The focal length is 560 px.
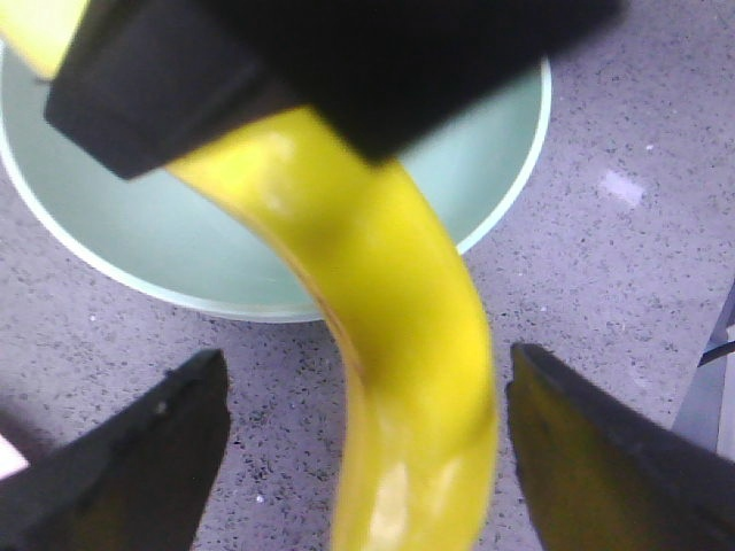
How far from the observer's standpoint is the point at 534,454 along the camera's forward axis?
0.103 meters

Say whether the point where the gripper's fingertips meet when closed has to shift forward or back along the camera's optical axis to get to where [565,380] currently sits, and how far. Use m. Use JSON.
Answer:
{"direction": "back", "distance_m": 0.020}

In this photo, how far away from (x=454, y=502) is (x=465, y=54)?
0.255ft

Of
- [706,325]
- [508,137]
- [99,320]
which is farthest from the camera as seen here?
[706,325]

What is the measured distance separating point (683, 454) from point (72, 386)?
0.243 m

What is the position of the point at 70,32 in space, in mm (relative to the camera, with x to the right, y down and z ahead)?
(-49, -36, 93)

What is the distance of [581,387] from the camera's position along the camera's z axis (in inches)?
3.68

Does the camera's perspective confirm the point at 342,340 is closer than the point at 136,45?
No

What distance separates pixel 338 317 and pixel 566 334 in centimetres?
20.3

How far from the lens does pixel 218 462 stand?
0.107m

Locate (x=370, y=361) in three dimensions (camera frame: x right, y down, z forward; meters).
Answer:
(0.000, 0.019, 0.101)

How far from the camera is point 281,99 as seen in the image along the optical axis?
0.269 ft

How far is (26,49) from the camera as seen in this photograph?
10.3 cm

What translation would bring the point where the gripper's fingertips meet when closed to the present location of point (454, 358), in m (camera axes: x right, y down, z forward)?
(0.016, -0.014, -0.016)

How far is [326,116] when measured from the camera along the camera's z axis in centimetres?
8.6

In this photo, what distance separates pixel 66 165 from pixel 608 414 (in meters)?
0.191

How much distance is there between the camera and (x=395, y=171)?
9.7 cm

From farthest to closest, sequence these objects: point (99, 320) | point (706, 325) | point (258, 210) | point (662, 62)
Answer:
point (662, 62)
point (706, 325)
point (99, 320)
point (258, 210)

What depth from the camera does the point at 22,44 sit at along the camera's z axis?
10.2 cm

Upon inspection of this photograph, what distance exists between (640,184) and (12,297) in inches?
12.52

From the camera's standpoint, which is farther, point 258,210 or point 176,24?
point 258,210

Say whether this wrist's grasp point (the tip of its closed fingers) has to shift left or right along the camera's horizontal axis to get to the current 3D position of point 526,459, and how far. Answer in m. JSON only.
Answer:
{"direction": "right", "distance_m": 0.030}

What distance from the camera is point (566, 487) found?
0.295 ft

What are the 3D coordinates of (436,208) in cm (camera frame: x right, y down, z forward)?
(3.0, -1.9, 24.6)

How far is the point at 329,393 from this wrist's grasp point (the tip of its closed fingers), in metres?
0.143

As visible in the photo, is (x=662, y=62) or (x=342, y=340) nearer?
(x=342, y=340)

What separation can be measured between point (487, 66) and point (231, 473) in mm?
215
